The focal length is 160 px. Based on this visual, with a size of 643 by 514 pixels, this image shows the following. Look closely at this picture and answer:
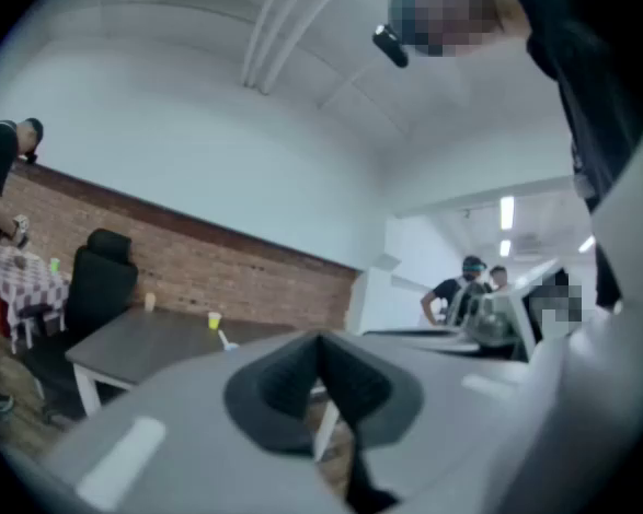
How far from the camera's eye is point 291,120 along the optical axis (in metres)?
1.243

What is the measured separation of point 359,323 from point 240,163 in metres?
1.764

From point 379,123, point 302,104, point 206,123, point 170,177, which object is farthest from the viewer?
point 379,123

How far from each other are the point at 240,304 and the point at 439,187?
2031mm

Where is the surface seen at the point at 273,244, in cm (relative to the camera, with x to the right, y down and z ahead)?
(-38.5, -9.9, 128.4)

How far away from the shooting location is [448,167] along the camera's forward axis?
128.3 cm

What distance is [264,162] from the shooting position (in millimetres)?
1106

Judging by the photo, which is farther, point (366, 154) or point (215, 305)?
point (366, 154)

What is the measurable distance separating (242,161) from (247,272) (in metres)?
0.824

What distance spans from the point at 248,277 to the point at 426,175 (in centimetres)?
196.3

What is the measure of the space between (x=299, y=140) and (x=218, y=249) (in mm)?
1169

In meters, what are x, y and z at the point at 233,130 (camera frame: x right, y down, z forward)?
(-0.652, -0.946, 0.949)

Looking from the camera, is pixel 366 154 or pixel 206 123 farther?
pixel 366 154

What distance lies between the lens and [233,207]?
3.234ft

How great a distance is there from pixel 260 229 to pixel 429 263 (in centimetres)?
304.8

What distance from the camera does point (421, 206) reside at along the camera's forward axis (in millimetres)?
1487

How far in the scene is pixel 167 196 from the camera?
0.732 m

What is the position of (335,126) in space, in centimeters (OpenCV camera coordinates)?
(17.5, -148.7, 156.8)

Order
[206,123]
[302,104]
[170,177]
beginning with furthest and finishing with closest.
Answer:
1. [302,104]
2. [206,123]
3. [170,177]

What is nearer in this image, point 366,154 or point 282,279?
point 282,279

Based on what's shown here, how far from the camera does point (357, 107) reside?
1.432 metres

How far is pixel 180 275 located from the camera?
88.5 cm

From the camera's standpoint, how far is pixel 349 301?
5.816ft
